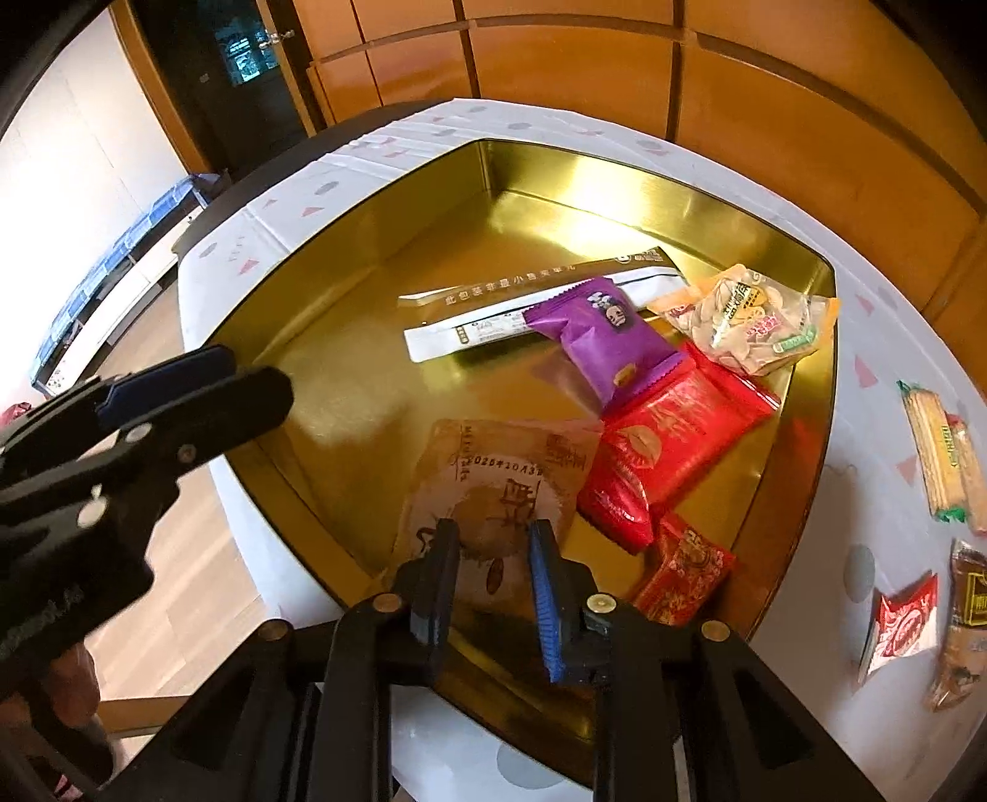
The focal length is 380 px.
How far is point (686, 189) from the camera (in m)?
0.180
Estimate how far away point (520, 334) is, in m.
0.198
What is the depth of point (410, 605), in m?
0.078
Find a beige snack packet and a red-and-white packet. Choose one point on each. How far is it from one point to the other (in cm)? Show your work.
Beige snack packet: at (491, 477), depth ≈ 13.8 cm
Red-and-white packet: at (659, 443), depth ≈ 14.4 cm
Offset in the image plane ≈ 6.9 cm
Depth offset = 14.4 − 13.8 = 0.6 cm
Distance = √(offset in the image plane² + depth offset²) = √(6.9² + 0.6²) = 6.9 cm
